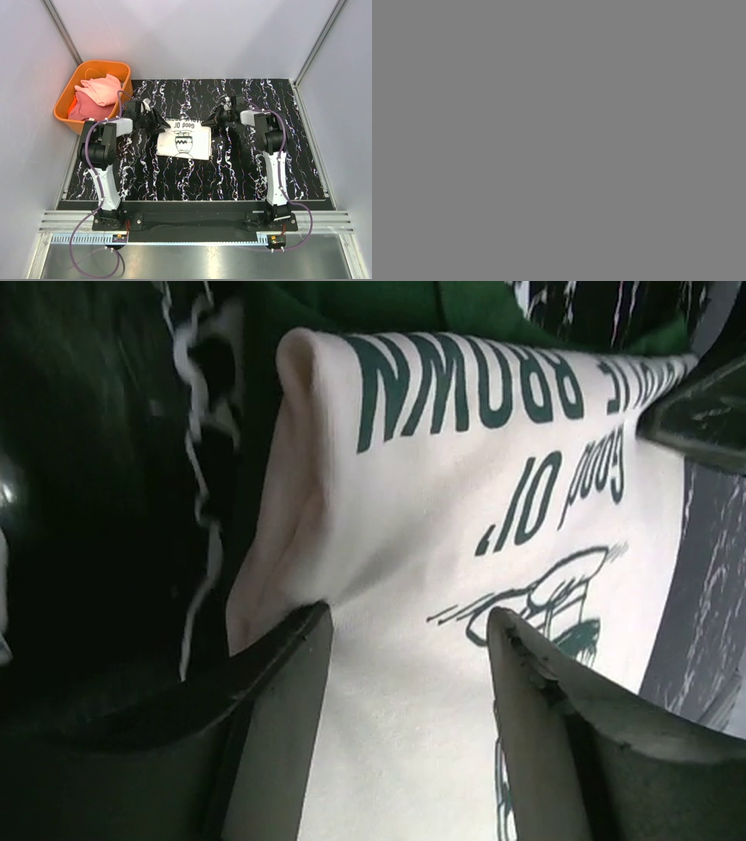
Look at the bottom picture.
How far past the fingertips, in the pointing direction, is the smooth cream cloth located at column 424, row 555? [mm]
17 mm.
